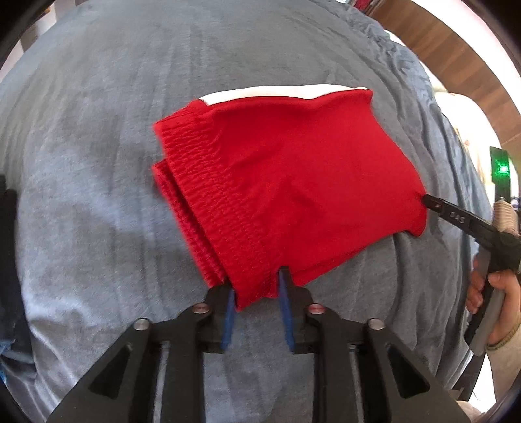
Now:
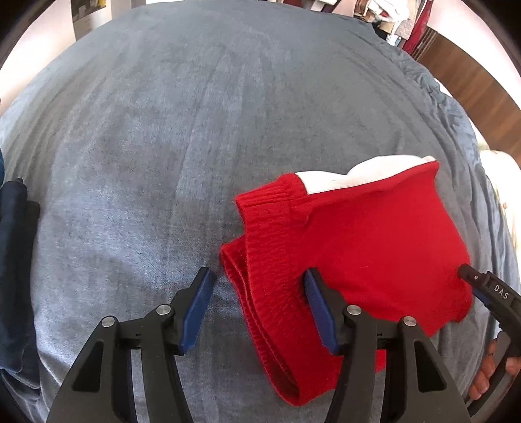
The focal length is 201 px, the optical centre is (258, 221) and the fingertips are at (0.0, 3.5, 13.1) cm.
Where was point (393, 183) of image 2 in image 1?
[317, 104]
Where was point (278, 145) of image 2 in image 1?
[199, 92]
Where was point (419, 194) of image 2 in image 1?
[352, 118]
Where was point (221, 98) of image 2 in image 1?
[153, 67]
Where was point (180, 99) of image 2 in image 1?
[119, 75]
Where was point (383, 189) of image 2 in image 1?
[306, 109]
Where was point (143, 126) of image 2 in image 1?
[91, 102]
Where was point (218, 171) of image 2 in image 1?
[151, 120]
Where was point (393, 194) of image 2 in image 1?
[320, 115]
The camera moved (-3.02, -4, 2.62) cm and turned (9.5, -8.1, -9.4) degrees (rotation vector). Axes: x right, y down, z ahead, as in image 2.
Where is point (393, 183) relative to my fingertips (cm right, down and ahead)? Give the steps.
Same point in image 1: (317, 104)
Lens distortion: too large to triangulate
Depth by eye ≈ 15.2 cm
Right of the camera ≈ 12.4 cm
Down from the camera ≈ -3.5 cm
From the fingertips = (right, down, depth) - fingertips = (12.4, -3.5, 15.2) - (0.0, 3.5, 13.1) = (12.4, -7.0, 2.1) cm
Between the fingers? no
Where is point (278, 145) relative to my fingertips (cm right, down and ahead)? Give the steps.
Same point in image 1: (199, 92)
Lens distortion: too large to triangulate
Depth by eye ≈ 15.8 cm
Right of the camera ≈ 1.6 cm
Down from the camera ≈ -6.3 cm
From the fingertips = (right, down, depth) - fingertips = (1.6, -6.3, 15.8) - (0.0, 3.5, 13.1) = (1.6, -9.8, 2.7) cm
Between the fingers? no
